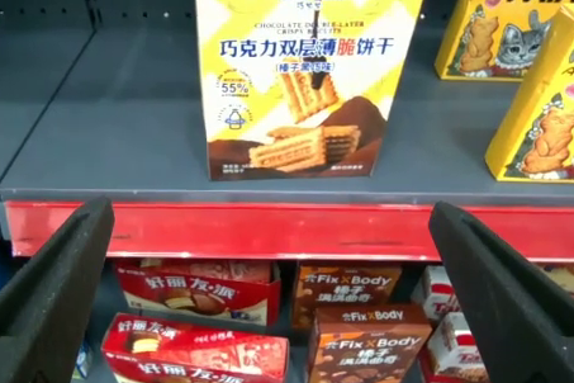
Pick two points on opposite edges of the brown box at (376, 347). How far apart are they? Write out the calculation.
Physical span ≈ 14.0 cm
Endpoints: (309, 350), (421, 346)
Apparent span = √((421 - 309)² + (350 - 346)²) = 112 px
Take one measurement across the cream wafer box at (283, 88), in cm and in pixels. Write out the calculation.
Physical span ≈ 11.7 cm
Endpoints: (202, 88), (395, 88)
Apparent span = 395 - 202 = 193 px
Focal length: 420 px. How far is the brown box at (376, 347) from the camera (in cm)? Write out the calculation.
Distance = focal length × physical span / apparent span = 420 × 14.0 / 112 = 52.5 cm
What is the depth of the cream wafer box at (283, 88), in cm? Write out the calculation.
Distance = focal length × physical span / apparent span = 420 × 11.7 / 193 = 25.5 cm
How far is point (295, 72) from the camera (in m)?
0.24
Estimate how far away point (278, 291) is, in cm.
62.7
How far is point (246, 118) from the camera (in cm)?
26.2
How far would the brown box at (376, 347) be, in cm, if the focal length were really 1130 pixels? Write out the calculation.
Distance = focal length × physical span / apparent span = 1130 × 14.0 / 112 = 141.2 cm
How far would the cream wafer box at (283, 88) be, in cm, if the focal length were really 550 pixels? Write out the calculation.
Distance = focal length × physical span / apparent span = 550 × 11.7 / 193 = 33.3 cm
